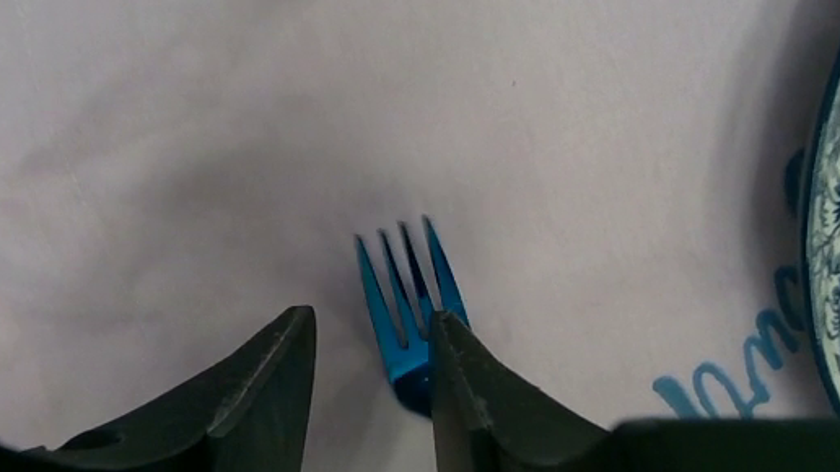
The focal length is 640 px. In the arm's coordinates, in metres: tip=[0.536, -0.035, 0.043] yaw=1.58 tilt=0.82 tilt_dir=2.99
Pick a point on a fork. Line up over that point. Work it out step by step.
Fork: at (404, 347)
Spot straight below the gripper: (367, 317)
Offset right in the picture ≈ 0.009 m
Offset up in the picture ≈ -0.008 m
Picture right, in the arm's axes = (cos(yaw), sin(yaw)) = (cos(1.58), sin(1.58)) = (-0.009, 1.000)
Picture up, in the arm's axes = (-sin(yaw), cos(yaw)) = (-1.000, -0.009)
Move = offset right · picture right + offset up · picture up = 0.009 · (-0.009, 1.000) + (-0.008) · (-1.000, -0.009) = (0.008, 0.009) m
Goal = tip + move = (0.536, -0.035) + (0.008, 0.009) = (0.544, -0.026) m
Length of the move = √(0.008² + 0.009²) = 0.012 m
Lined up before moving (within 0.02 m)? 0.012 < 0.02, so yes
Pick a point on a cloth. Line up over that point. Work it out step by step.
Cloth: at (176, 70)
Spot straight below the gripper: (367, 317)
Offset right in the picture ≈ -0.044 m
Offset up in the picture ≈ 0.058 m
Picture right, in the arm's axes = (cos(yaw), sin(yaw)) = (cos(1.58), sin(1.58)) = (-0.009, 1.000)
Picture up, in the arm's axes = (-sin(yaw), cos(yaw)) = (-1.000, -0.009)
Move = offset right · picture right + offset up · picture up = -0.044 · (-0.009, 1.000) + 0.058 · (-1.000, -0.009) = (-0.058, -0.045) m
Goal = tip + move = (0.536, -0.035) + (-0.058, -0.045) = (0.478, -0.080) m
Length of the move = √((-0.058)² + (-0.045)²) = 0.073 m
Lined up before moving (within 0.02 m)? 0.073 ≥ 0.02, so no
